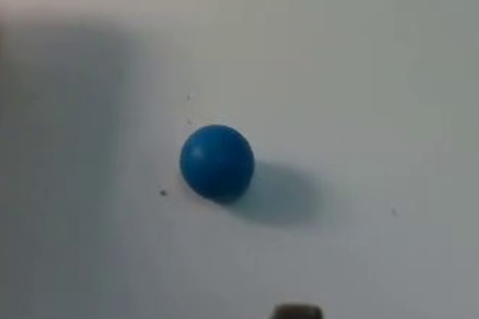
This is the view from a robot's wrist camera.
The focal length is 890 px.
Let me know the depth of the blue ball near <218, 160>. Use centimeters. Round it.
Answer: That's 51cm.
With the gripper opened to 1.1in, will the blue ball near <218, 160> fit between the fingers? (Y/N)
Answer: N
